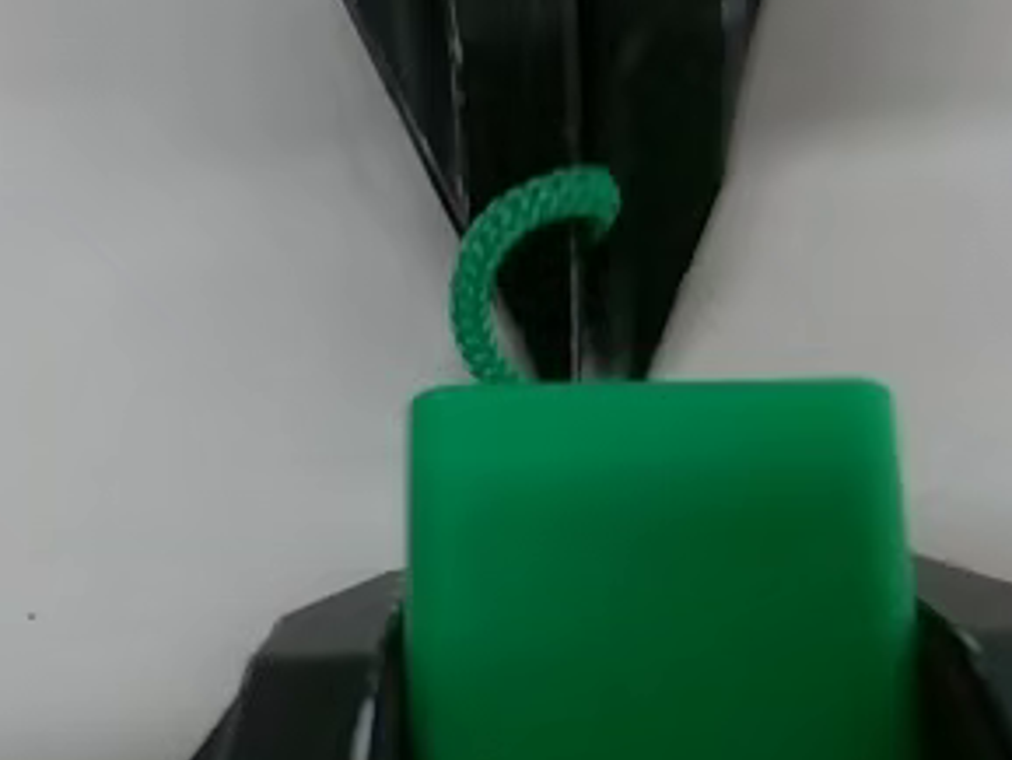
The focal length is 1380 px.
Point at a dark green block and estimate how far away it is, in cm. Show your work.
Location: (667, 688)
Endpoints: (407, 643), (911, 632)
Size in pixels = sqrt((911 - 407)^2 + (643 - 632)^2) = 504 px
True size: about 2.8 cm
Distance = focal length * true size / size in pixels = 1380 * 2.8 / 504 = 7.7 cm
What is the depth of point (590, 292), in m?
0.095
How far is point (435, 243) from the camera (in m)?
0.106
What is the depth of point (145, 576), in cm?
10.1
